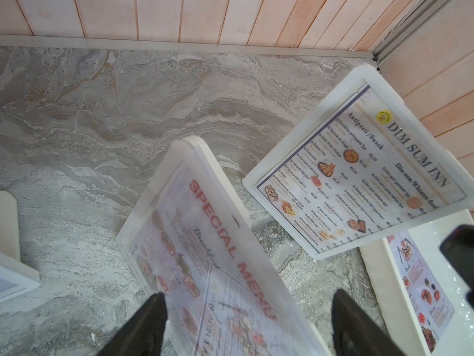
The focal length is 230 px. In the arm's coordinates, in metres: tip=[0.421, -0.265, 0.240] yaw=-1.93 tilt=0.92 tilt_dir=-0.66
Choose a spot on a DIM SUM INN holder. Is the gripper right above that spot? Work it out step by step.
DIM SUM INN holder: at (360, 177)
Where the gripper would land: (214, 290)
Error right in the picture ≈ 0.164 m
Error up in the picture ≈ 0.101 m
Picture right, in the arm's axes = (cos(yaw), sin(yaw)) = (cos(-1.93), sin(-1.93)) = (-0.352, -0.936)
Picture up, in the arm's axes = (-sin(yaw), cos(yaw)) = (0.936, -0.352)
Move = error right · picture right + error up · picture up = 0.164 · (-0.352, -0.936) + 0.101 · (0.936, -0.352) = (0.037, -0.189) m
New position = tip + move = (0.421, -0.265) + (0.037, -0.189) = (0.458, -0.454) m
Distance to move = √(0.037² + (-0.189)²) = 0.193 m
Lined up (within 0.02 m)? 0.193 ≥ 0.02, so no
